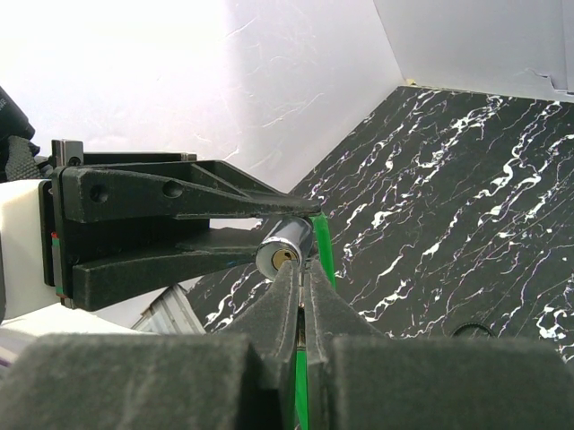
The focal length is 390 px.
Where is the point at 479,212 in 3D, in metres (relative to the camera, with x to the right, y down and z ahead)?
(0.293, -0.003, 0.574)

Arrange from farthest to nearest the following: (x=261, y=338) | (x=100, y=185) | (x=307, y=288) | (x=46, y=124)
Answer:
(x=46, y=124) > (x=100, y=185) > (x=307, y=288) > (x=261, y=338)

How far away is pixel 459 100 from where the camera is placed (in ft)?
2.556

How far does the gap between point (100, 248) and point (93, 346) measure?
0.171 m

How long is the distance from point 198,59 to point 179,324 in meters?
0.507

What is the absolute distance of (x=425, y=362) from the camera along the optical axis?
3.2 centimetres

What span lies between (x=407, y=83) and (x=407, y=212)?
1.437 ft

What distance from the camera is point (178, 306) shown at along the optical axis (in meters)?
0.807

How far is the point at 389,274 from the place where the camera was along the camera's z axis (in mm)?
586

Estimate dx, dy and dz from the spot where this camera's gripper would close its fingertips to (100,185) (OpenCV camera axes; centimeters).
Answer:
(-8.1, -3.2, 2.3)

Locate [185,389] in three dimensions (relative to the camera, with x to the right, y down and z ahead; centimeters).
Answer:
(-0.8, 1.4, 3.1)

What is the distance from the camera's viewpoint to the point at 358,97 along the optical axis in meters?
0.927

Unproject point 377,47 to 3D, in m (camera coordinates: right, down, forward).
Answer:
(0.213, -0.393, 0.904)

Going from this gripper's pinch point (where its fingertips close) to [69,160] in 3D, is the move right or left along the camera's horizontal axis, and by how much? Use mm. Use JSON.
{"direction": "left", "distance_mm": 97}

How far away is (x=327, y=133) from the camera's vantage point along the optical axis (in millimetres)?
913

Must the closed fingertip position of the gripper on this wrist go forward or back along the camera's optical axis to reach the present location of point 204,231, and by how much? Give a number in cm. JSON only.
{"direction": "forward", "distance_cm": 7.8}

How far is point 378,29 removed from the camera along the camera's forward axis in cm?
88.7

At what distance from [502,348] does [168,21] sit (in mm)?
773

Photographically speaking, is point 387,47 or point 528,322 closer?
point 528,322

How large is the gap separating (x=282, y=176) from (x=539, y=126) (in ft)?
1.677

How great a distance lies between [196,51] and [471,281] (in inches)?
23.95

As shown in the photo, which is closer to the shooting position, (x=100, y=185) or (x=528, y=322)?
(x=100, y=185)

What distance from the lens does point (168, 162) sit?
23.3 centimetres

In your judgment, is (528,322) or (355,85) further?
(355,85)

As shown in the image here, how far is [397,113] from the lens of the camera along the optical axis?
2.842ft

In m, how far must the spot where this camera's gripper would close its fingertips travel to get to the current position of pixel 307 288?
0.038

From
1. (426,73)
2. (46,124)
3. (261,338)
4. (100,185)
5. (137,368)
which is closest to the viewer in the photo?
(137,368)
